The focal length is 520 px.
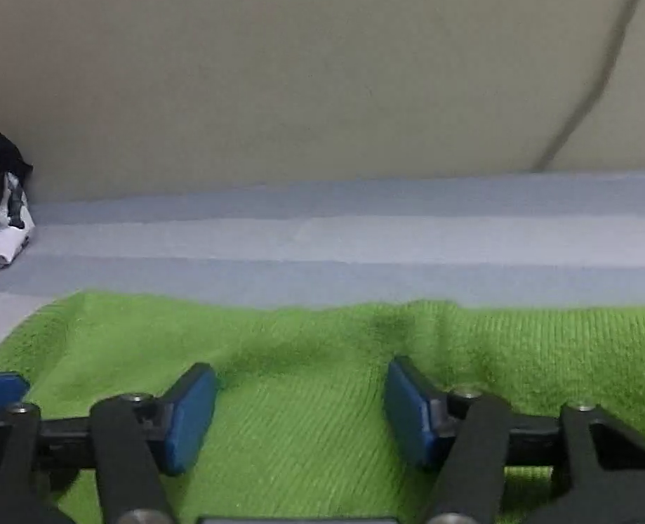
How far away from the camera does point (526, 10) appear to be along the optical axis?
296 mm

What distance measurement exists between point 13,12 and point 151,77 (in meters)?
0.19

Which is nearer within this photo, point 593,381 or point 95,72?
point 593,381

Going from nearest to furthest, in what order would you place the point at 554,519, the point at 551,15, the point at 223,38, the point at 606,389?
the point at 554,519, the point at 606,389, the point at 551,15, the point at 223,38

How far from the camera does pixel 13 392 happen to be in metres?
0.17

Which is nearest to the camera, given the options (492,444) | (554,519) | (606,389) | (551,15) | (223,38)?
(554,519)

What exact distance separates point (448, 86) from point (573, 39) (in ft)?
0.32

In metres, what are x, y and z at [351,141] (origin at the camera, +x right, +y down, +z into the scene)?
(0.024, -0.094, 0.399)

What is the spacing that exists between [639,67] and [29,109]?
23.02 inches

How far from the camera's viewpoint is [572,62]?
303mm

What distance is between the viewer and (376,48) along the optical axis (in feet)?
1.17

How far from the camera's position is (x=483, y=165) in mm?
365

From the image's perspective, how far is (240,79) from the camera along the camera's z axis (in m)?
0.41

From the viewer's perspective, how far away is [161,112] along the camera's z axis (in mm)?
462

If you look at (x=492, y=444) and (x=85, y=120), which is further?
(x=85, y=120)

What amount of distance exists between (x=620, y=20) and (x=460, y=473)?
0.33 m

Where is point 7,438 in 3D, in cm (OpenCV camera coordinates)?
(-5.7, 3.2, 7.7)

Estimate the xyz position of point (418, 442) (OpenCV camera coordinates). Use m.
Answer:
(0.019, 0.036, 0.098)

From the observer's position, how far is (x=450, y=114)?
14.04 inches

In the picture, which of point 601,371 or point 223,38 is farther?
point 223,38

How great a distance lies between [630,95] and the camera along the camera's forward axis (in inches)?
11.77

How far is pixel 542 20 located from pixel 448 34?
68mm

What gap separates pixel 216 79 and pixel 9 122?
28.4 centimetres
